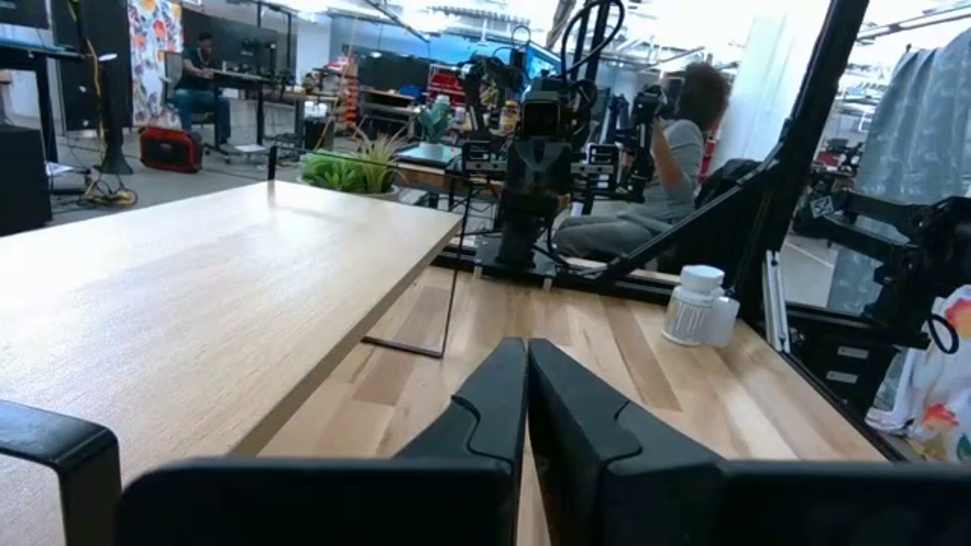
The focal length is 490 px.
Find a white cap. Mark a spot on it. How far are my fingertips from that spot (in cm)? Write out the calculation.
Where the fingertips would meet: pixel (534, 363), depth ≈ 11.0 cm
White cap: pixel (703, 278), depth ≈ 62.6 cm
Ahead = object depth - fingertip depth = 62.6 - 11.0 = 51.6 cm
Right of the fingertips ≈ 26.3 cm
Down from the fingertips ≈ -1.9 cm
Straight-line distance = √(ahead² + right² + down²) = √(51.6² + 26.3² + (-1.9)²) = 57.9 cm
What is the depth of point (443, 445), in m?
0.062
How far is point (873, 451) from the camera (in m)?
0.464
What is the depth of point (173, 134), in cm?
440.9
